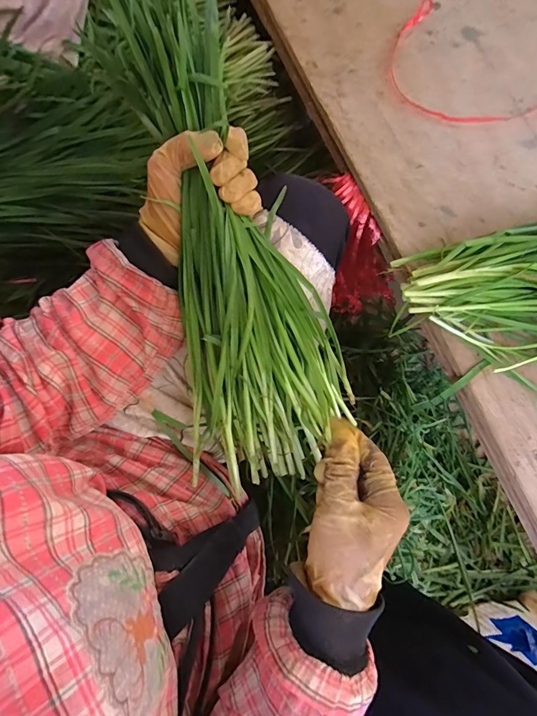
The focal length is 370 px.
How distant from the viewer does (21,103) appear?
47.1cm

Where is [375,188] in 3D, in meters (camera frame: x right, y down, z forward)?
(0.113, -0.179, 0.396)

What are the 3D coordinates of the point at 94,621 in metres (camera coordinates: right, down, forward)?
(-0.099, 0.150, 0.207)

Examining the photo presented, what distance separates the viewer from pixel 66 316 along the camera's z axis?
302 millimetres

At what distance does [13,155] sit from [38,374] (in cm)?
37.2

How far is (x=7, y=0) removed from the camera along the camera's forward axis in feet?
1.35

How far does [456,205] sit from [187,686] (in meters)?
0.51

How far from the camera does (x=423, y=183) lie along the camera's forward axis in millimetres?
400

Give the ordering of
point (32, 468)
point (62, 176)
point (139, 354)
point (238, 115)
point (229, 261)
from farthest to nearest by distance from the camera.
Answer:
point (238, 115) > point (62, 176) > point (139, 354) > point (229, 261) > point (32, 468)

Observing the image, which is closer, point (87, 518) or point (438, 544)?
point (87, 518)

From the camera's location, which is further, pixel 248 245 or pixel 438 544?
pixel 438 544

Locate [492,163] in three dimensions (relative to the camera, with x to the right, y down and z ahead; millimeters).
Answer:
(243, -210, 405)

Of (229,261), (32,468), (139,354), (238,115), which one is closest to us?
(32,468)

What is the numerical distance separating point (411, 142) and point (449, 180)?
59mm

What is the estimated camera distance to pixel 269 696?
23.3 cm

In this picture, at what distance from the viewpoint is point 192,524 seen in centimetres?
32.8

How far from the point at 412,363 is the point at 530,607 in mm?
457

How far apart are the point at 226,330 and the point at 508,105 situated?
421 mm

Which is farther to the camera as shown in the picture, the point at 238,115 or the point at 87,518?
the point at 238,115

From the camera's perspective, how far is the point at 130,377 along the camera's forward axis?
12.90 inches

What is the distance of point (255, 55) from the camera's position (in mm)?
505

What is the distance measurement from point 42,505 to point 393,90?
0.52m

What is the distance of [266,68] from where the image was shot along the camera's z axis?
515mm
